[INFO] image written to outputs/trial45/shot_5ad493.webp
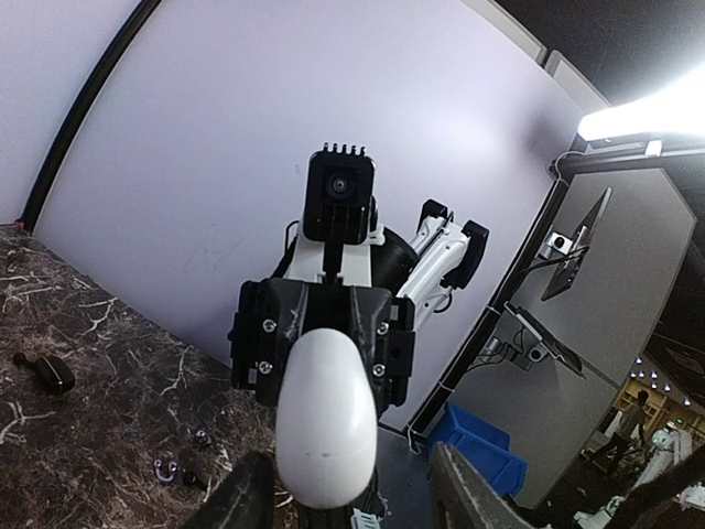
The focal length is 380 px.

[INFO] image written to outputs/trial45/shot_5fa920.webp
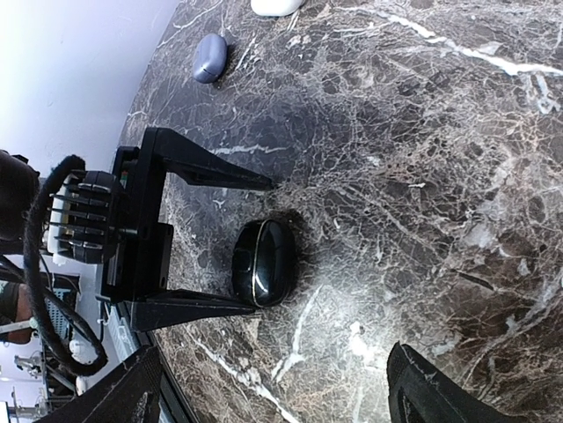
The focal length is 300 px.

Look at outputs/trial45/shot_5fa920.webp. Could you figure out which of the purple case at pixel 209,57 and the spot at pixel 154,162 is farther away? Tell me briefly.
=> That's the purple case at pixel 209,57.
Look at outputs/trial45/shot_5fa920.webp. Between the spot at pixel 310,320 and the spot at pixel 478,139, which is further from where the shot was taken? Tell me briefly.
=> The spot at pixel 310,320 is the more distant one.
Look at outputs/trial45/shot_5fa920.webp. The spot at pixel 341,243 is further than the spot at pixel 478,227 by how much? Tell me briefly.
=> The spot at pixel 341,243 is farther by 5.1 cm.
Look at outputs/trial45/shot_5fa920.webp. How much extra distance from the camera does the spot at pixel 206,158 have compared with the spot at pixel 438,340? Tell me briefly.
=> Close to 6.9 cm.
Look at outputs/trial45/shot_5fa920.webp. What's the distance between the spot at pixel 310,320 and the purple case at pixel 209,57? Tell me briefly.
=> About 26.5 cm.
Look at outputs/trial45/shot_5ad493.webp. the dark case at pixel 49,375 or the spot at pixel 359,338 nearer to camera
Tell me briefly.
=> Going with the spot at pixel 359,338.
